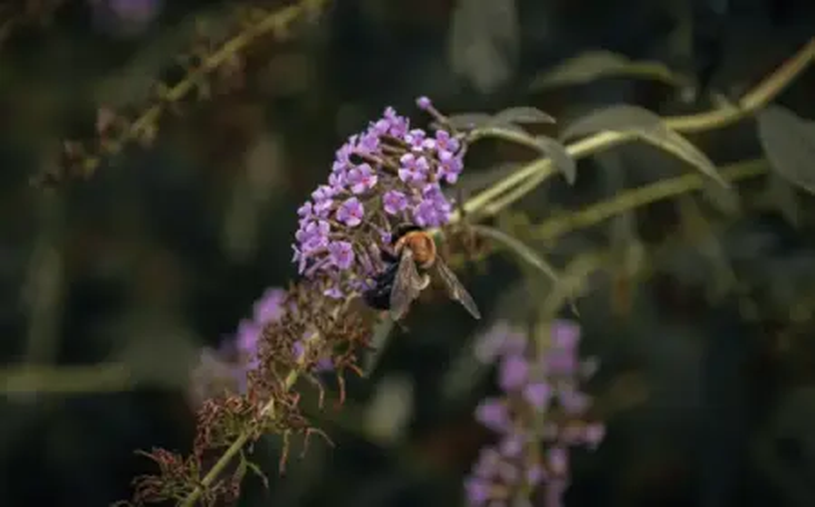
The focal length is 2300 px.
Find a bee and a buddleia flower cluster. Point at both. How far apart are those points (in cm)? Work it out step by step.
Bee: at (413, 274), depth ~ 62.5 cm
Buddleia flower cluster: at (375, 198), depth ~ 62.4 cm
Gap across the image ~ 2.3 cm
Depth gap = 62.5 - 62.4 = 0.1 cm
Straight-line distance = sqrt(gap across the image**2 + depth gap**2) = sqrt(2.3**2 + 0.1**2) = 2.3 cm
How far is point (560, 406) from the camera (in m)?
0.822
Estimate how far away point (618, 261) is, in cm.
85.1
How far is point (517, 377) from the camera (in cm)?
82.0
